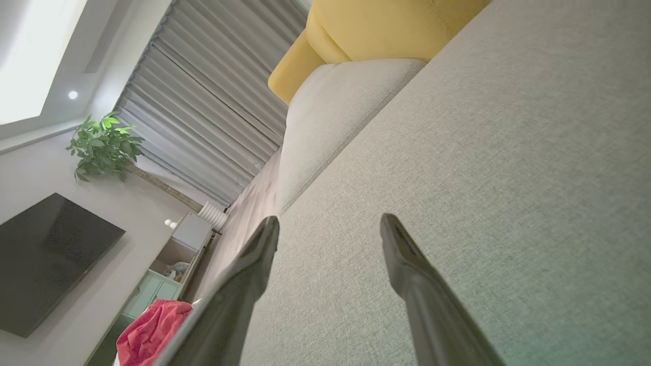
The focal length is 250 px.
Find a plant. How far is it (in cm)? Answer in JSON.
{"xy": [104, 147], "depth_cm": 274.5}
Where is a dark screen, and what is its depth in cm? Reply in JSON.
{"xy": [49, 259], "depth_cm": 191.3}
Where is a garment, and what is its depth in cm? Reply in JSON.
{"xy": [149, 330], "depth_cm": 43.8}
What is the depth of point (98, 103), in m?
3.29
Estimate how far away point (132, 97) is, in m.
3.38
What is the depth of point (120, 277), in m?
2.32
